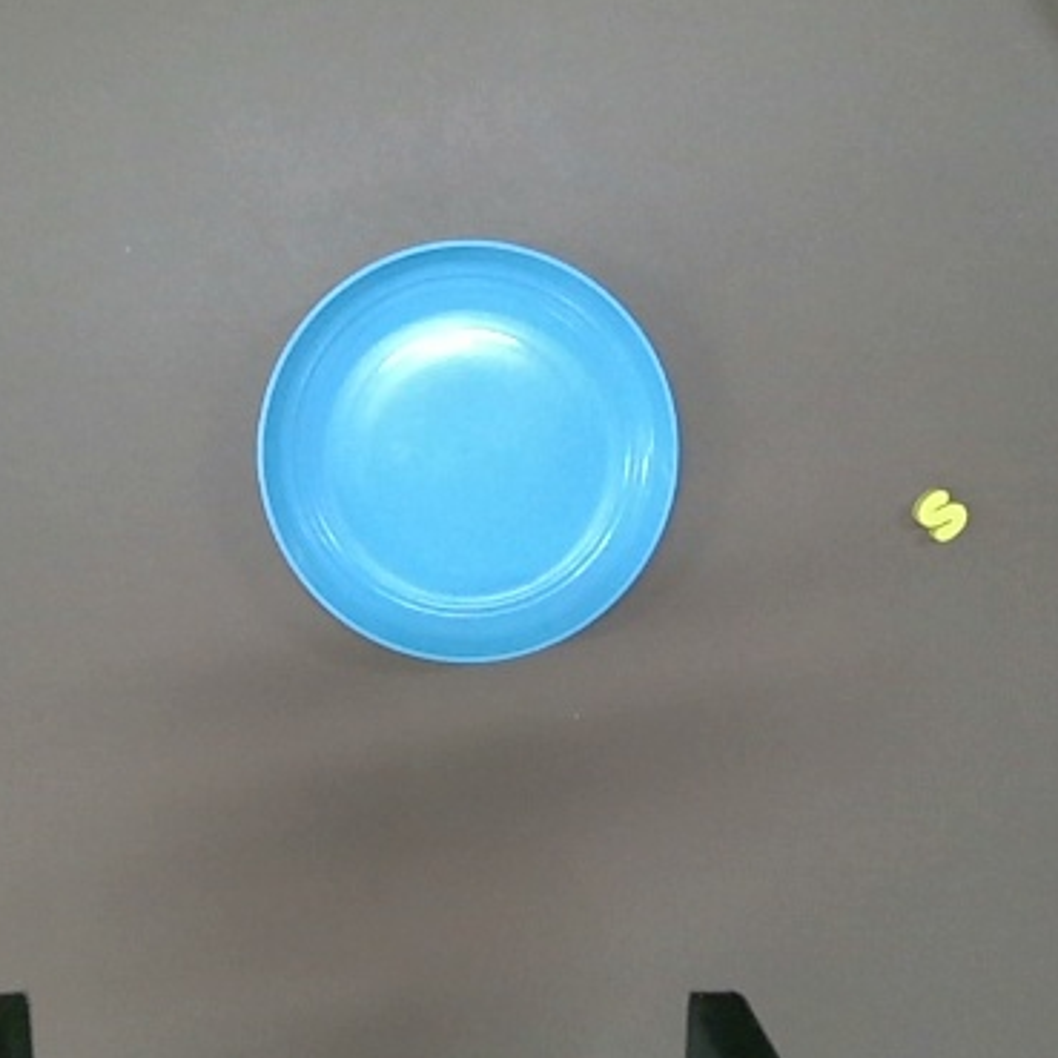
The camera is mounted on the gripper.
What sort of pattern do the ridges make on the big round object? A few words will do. Concentric circular rings
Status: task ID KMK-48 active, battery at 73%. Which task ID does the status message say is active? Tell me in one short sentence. The active task ID is KMK-48.
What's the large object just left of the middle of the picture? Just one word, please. Plate
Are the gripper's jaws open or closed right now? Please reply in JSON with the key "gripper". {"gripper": "open"}
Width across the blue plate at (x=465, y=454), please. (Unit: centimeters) 20
